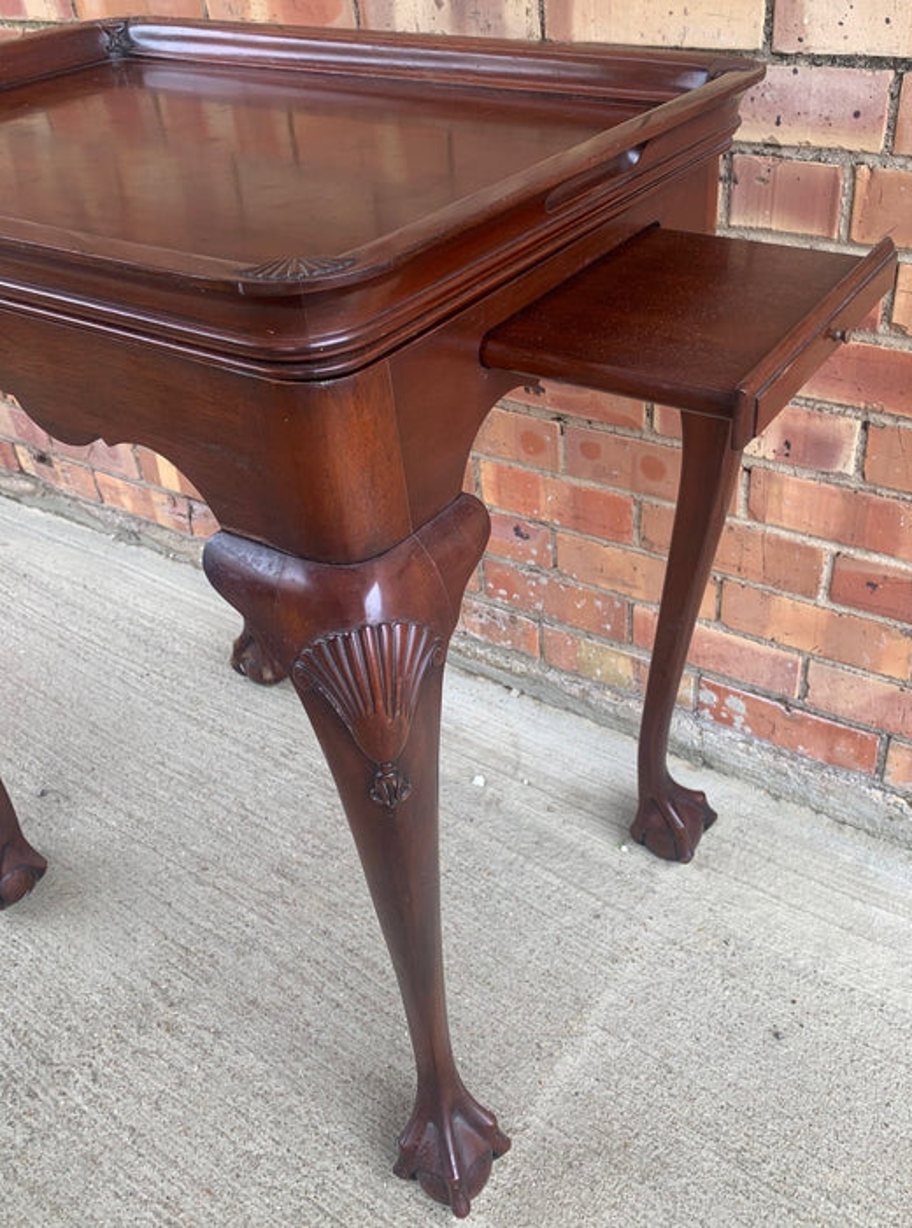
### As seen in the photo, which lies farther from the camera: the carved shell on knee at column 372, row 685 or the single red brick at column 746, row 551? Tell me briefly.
Probably the single red brick.

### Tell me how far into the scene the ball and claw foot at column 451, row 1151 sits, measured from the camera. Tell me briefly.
Somewhere near 1.37 m.

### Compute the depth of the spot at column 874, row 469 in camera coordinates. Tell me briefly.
The spot at column 874, row 469 sits about 1.54 m away.

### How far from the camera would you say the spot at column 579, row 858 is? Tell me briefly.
1.72 m, roughly.

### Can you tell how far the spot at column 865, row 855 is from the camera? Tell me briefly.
I'd estimate 1.71 m.

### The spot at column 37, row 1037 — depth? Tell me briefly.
Somewhere near 1.56 m.

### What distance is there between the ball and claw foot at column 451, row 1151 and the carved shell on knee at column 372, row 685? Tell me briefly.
Around 0.45 m, point to point.

